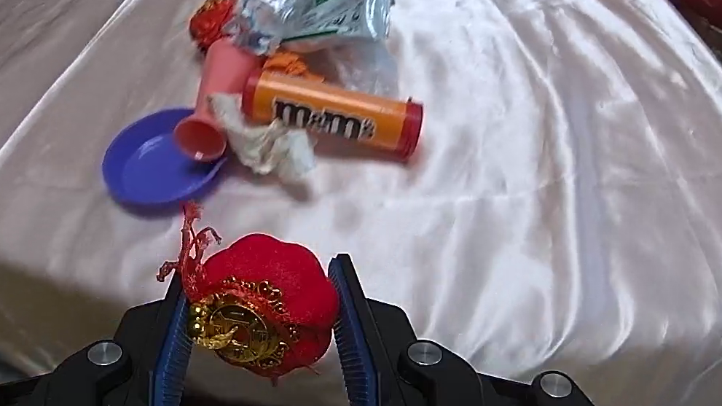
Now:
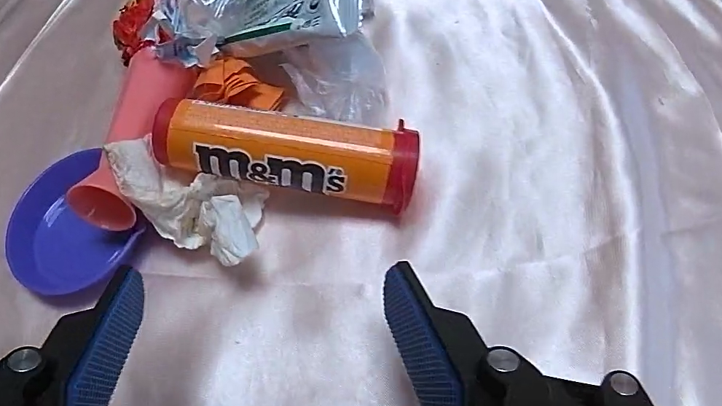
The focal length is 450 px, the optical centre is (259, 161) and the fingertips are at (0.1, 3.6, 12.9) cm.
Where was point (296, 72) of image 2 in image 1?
[339, 62]
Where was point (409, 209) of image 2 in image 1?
[414, 156]
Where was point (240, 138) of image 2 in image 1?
[305, 97]
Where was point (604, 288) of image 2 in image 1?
[550, 211]
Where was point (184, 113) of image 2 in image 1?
[267, 78]
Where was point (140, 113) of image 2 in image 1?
[226, 81]
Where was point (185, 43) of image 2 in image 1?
[258, 37]
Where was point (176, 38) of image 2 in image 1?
[252, 33]
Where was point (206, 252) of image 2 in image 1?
[273, 176]
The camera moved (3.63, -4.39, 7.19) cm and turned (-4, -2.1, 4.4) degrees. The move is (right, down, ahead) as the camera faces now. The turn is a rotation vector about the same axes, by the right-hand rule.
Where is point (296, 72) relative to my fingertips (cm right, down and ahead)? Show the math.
In image 1: (339, 62)
Lens distortion: small
With the camera's turn undone = (339, 62) rotated by (4, 2.1, -4.4) degrees = (348, 21)
Parallax in x = 348 − 296 = 52 px
Pixels from centre = 348 − 259 = 89 px
Depth = (focal length × move right − pixels from centre × move ahead) / parallax = (450 × 3.63 − 89 × 7.19) / 52 = (1633.5 − 639.91) / 52 = 993.59 / 52 = 19.1 cm
Right of the camera = (x − centre x) × depth / focal length = (296 − 259) × 19.1 / 450 = 1.6 cm
Down from the camera = (y − centre y) × depth / focal length = (72 − 161) × 19.1 / 450 = -3.8 cm
Offset = (right, down, depth) − fingertips = (1.6, -3.8, 19.1) − (0.1, 3.6, 12.9) = (1.5, -7.4, 6.2) cm
Between the fingers? no
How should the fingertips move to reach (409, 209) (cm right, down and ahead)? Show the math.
In image 1: (414, 156)
Lens distortion: small
With the camera's turn undone = (414, 156) rotated by (4, 2.1, -4.4) degrees = (431, 112)
Parallax in y = 112 − 209 = -97 px
Pixels from centre = 112 − 161 = -49 px
Depth = (focal length × move down − pixels from centre × move ahead) / parallax = (450 × (-4.39) − (-49) × 7.19) / (-97) = (-1975.5 − (-352.31)) / (-97) = -1623.19 / (-97) = 16.7 cm
Right of the camera ≈ 5.9 cm
Down from the camera ≈ 1.9 cm
Offset = (right, down, depth) − fingertips = (5.9, 1.9, 16.7) − (0.1, 3.6, 12.9) = (5.8, -1.7, 3.8) cm
Between the fingers? no
